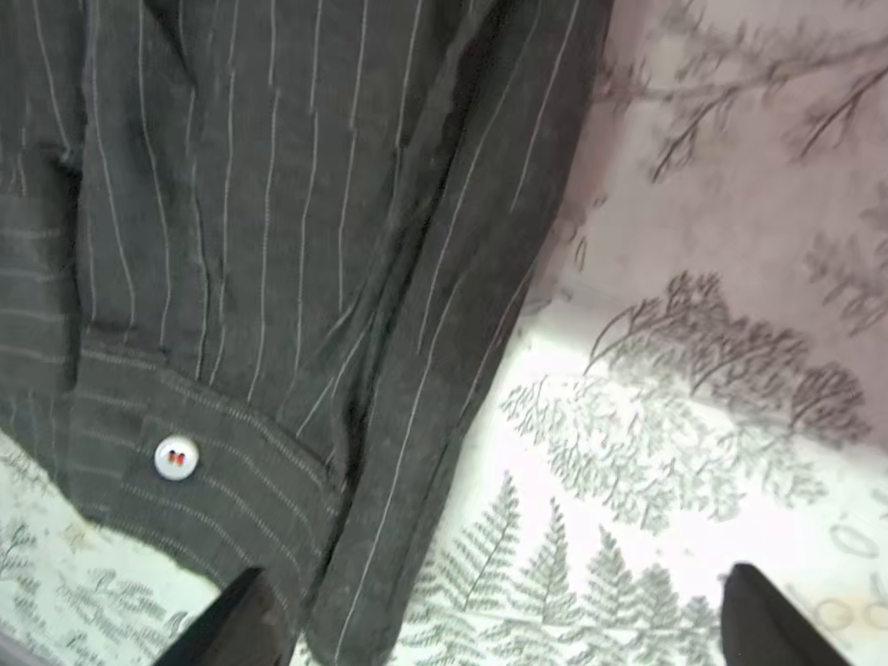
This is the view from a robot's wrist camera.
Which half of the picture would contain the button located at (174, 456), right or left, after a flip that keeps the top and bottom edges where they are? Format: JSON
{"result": "right"}
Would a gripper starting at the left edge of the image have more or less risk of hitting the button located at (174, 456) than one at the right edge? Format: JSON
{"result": "more"}
